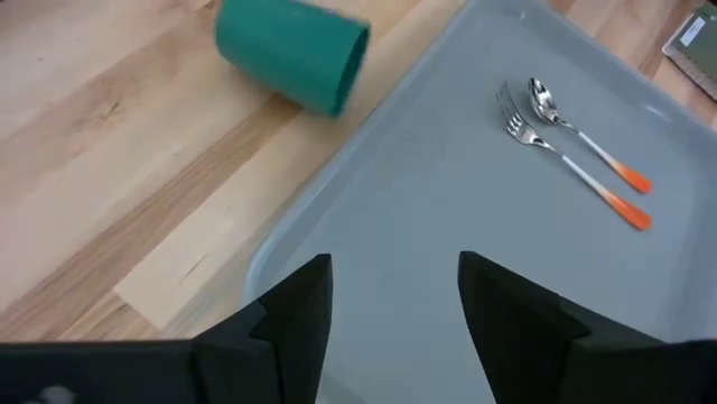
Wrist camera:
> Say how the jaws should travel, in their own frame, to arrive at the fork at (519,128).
right: 14.6 centimeters; up: 0.4 centimeters; forward: 27.2 centimeters
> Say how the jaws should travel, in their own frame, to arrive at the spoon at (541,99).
right: 17.2 centimeters; up: 3.2 centimeters; forward: 28.8 centimeters
